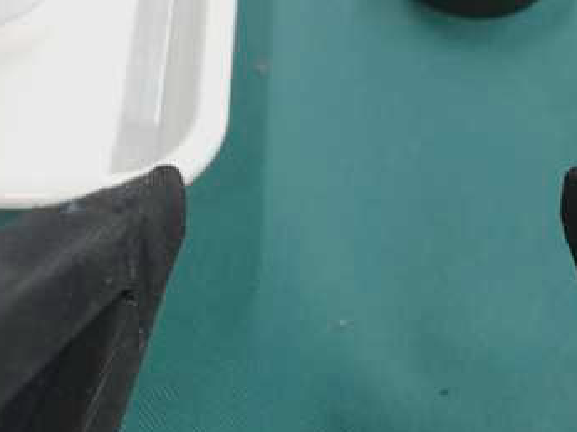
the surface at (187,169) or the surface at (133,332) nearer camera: The surface at (133,332).
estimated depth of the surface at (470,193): 36 cm.
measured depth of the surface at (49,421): 13 cm.
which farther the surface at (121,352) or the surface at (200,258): The surface at (200,258).
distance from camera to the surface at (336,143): 37 cm.
